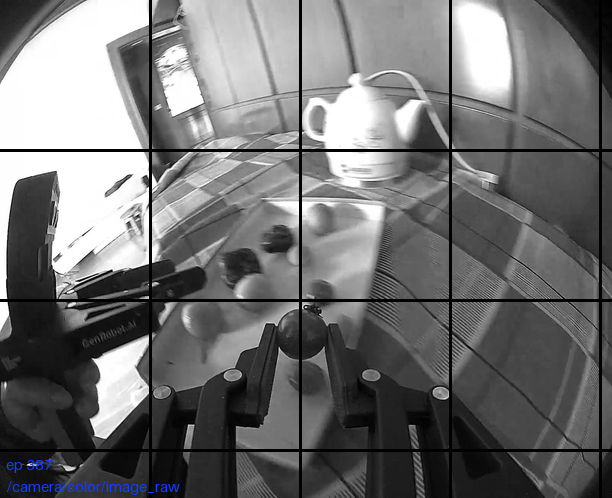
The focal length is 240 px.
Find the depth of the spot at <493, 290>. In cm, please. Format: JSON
{"answer_cm": 19.4}
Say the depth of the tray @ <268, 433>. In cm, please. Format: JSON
{"answer_cm": 14.8}
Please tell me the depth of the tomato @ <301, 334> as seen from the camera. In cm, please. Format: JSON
{"answer_cm": 10.9}
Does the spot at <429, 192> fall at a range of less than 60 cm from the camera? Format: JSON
{"answer": true}
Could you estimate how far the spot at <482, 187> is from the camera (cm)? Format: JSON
{"answer_cm": 32.2}
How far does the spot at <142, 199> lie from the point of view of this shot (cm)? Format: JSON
{"answer_cm": 166.6}
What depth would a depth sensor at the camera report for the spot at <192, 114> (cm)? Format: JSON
{"answer_cm": 315.5}
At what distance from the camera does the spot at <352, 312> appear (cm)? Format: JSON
{"answer_cm": 21.3}
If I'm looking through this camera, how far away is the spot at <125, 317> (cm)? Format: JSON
{"answer_cm": 9.2}
